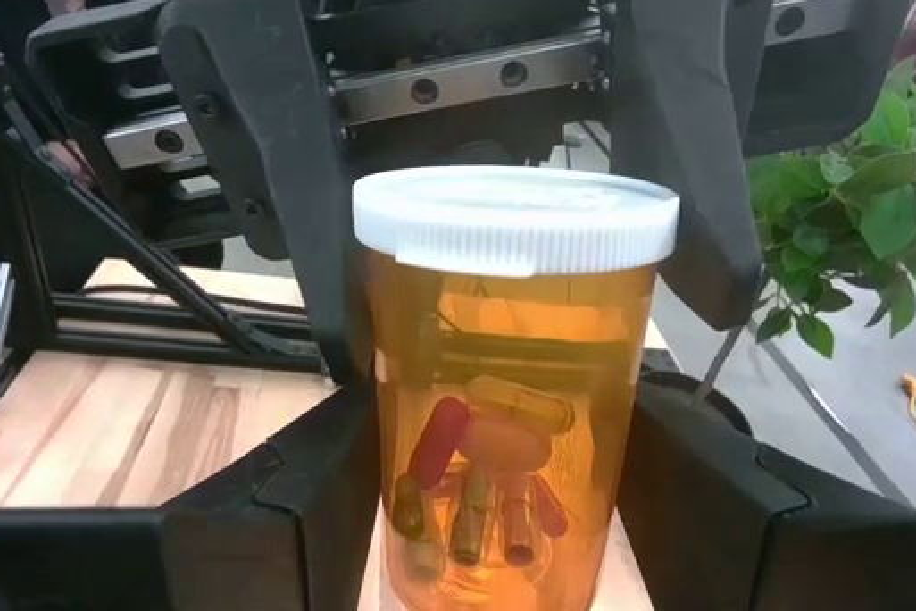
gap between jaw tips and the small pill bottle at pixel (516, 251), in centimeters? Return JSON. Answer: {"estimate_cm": 4.9}
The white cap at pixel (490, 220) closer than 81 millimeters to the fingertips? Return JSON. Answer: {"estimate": true}
